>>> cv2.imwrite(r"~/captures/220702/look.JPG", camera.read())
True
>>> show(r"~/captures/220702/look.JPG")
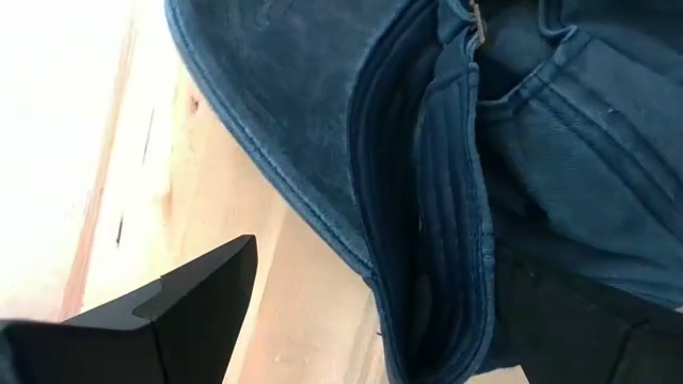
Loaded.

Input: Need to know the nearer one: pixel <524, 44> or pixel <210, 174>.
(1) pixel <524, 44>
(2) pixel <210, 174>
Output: (1)
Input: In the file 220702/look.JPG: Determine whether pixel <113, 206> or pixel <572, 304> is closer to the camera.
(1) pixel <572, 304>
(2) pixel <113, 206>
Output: (1)
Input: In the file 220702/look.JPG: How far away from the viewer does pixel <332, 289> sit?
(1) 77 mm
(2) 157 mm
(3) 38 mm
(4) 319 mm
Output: (2)
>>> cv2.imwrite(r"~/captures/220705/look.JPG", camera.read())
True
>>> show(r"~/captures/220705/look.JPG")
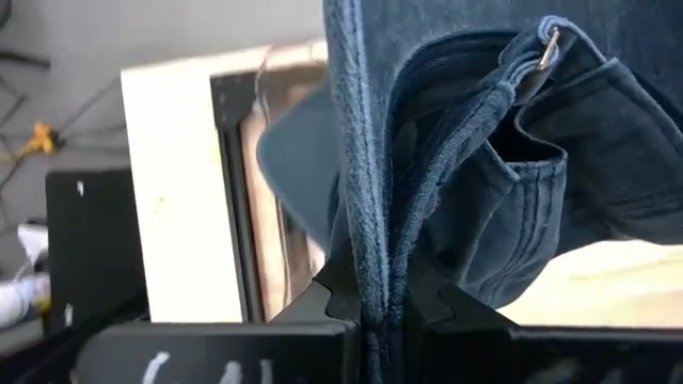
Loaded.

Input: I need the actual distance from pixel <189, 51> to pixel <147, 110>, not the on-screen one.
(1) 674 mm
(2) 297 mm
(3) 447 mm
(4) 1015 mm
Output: (4)
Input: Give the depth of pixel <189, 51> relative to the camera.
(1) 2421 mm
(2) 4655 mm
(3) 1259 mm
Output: (3)
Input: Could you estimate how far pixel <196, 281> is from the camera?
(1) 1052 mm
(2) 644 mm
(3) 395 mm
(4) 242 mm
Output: (3)
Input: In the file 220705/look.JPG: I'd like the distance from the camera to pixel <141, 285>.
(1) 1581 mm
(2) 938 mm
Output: (2)
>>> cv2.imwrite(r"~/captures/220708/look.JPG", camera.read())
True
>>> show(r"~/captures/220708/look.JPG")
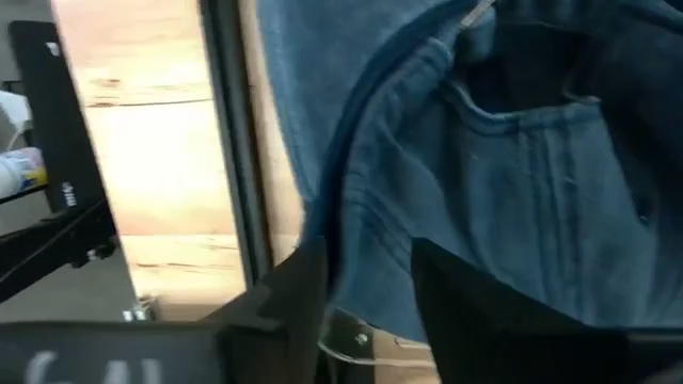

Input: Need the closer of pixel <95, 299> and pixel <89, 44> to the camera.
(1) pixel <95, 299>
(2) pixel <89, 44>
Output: (2)
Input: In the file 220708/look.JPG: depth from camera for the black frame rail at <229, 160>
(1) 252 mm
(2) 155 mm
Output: (1)
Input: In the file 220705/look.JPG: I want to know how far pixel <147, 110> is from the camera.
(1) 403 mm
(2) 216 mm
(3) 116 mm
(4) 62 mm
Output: (1)
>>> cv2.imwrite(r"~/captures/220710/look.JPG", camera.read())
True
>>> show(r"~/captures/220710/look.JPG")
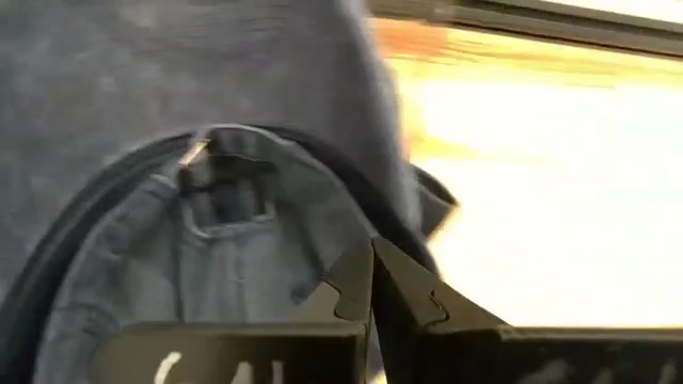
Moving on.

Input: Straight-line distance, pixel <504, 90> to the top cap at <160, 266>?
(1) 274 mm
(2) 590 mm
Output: (1)
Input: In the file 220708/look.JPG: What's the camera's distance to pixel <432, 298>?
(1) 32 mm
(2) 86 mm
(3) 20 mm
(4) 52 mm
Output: (2)
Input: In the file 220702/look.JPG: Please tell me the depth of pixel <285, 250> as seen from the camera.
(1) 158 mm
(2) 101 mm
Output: (1)
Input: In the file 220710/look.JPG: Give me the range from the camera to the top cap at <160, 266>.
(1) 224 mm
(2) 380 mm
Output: (1)
